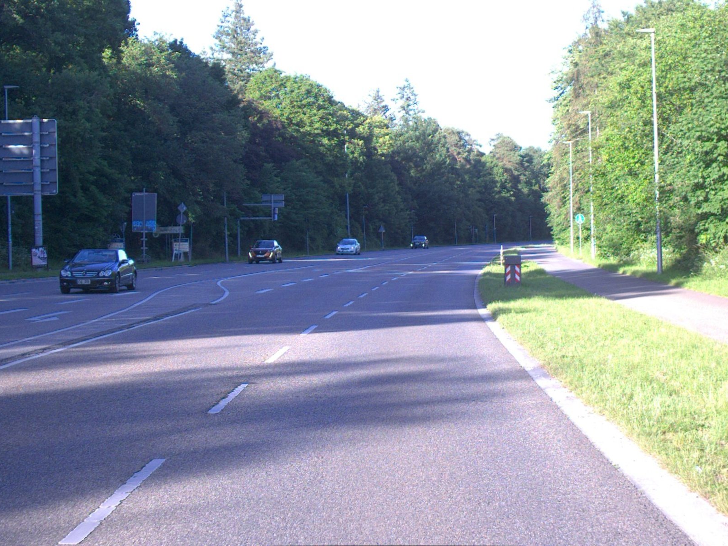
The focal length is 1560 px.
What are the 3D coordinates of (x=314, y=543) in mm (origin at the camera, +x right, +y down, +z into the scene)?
(-259, 1410, 8185)

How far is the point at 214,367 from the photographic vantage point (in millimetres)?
19043

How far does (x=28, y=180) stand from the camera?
65.8 m

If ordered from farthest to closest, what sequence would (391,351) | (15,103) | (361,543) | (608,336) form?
(15,103) > (608,336) > (391,351) > (361,543)

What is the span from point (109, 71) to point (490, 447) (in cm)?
6608

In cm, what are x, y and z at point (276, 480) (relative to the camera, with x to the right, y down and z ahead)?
(-57, 135, 1025)

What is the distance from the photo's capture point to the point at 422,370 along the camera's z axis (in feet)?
63.1

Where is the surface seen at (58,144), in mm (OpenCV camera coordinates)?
(-12802, -5343, 65547)

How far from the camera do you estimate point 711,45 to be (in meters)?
47.4

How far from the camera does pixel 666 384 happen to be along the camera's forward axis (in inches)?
681

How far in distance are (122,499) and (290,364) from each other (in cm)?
1042

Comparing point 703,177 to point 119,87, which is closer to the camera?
point 703,177

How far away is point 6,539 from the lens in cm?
824

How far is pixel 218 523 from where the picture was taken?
867 cm

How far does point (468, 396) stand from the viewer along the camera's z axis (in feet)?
52.1

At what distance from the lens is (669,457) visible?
11.1 m

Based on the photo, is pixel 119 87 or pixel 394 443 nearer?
pixel 394 443

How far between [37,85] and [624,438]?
68.5 metres

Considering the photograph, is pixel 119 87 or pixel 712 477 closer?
pixel 712 477

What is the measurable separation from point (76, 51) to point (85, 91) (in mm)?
4528

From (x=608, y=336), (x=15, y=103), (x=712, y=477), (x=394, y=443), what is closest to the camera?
(x=712, y=477)

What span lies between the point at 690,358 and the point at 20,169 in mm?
49197

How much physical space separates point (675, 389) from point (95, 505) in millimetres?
8281
